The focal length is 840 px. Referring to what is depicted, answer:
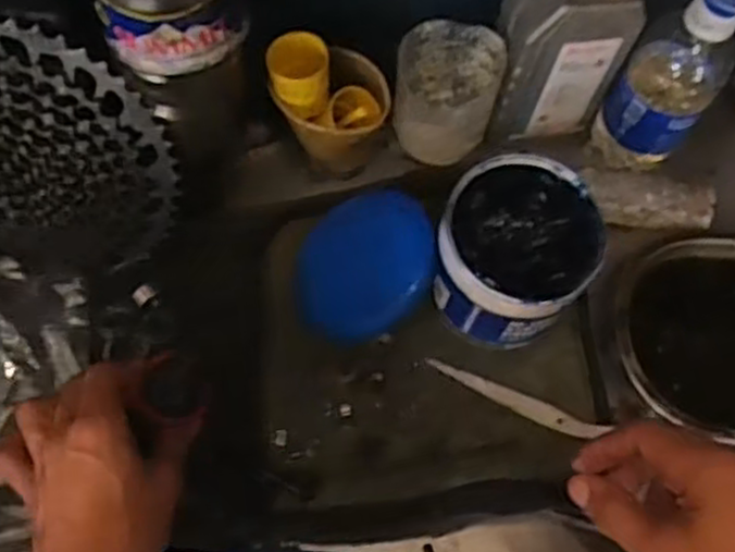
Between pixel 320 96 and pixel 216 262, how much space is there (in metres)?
0.14

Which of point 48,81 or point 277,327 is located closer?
point 48,81

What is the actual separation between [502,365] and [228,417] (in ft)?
0.61

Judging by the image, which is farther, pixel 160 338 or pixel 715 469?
pixel 160 338

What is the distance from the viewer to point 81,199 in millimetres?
506

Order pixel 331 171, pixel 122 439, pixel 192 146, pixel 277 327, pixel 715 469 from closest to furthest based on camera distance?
pixel 715 469, pixel 122 439, pixel 192 146, pixel 277 327, pixel 331 171

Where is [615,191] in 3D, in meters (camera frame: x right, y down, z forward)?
(0.179, -0.061, 0.605)

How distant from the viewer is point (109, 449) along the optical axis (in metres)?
0.45

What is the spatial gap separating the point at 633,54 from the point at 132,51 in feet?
1.11

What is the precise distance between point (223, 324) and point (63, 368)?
0.11 meters

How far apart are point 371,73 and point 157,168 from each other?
6.13 inches

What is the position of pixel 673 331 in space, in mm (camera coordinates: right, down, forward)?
(213, 38, 584)

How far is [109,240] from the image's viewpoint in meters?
0.54

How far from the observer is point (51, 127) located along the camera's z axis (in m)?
0.48

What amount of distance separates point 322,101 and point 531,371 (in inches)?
9.07

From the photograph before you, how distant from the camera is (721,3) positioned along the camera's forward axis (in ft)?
1.67

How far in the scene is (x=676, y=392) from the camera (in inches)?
22.33

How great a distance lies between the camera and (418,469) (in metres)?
0.54

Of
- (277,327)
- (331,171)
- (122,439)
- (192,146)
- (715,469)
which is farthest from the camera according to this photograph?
(331,171)

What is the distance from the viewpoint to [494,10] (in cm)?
57.2

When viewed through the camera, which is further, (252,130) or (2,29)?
(252,130)

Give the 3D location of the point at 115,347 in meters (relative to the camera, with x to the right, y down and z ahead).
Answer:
(-0.169, 0.048, 0.564)

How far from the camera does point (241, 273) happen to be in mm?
592
